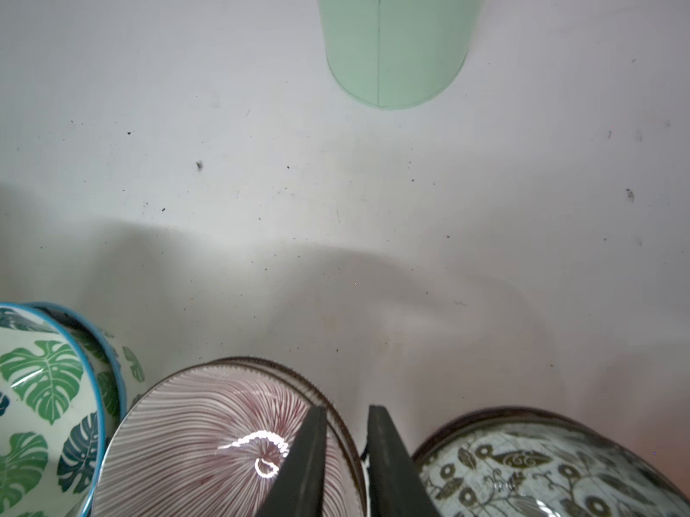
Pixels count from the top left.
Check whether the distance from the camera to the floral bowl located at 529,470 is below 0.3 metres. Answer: Yes
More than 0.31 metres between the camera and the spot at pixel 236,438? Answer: No
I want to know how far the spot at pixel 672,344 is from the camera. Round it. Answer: 0.17 metres
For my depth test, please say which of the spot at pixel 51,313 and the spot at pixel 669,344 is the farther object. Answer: The spot at pixel 669,344
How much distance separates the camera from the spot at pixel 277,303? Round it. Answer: 0.20 metres
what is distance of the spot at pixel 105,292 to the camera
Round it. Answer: 0.21 metres
